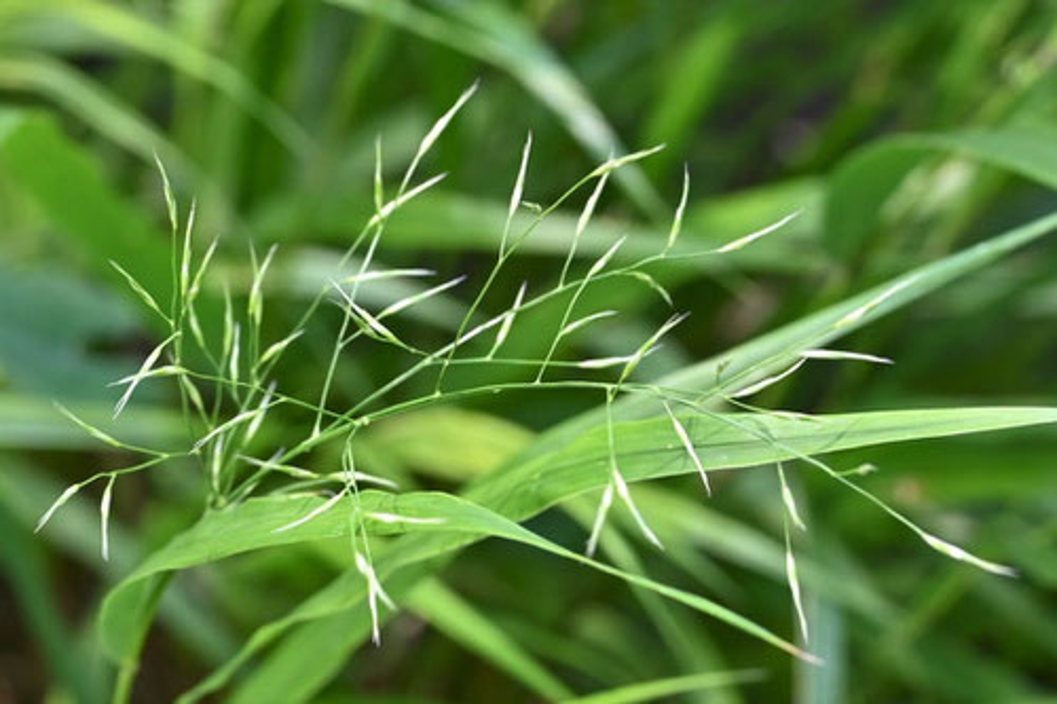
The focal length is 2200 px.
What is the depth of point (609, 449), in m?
0.285
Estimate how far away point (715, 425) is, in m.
0.285
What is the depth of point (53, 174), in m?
0.420
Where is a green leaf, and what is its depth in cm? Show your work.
Pixel: (483, 637)
Edge pixels: (415, 588), (567, 696)
Size in the image = sqrt((567 - 415)^2 + (696 - 588)^2) = 186 px
Real size: about 3.2 cm
Distance from the camera = focal length * real size / size in the image = 2200 * 3.2 / 186 = 37.8 cm
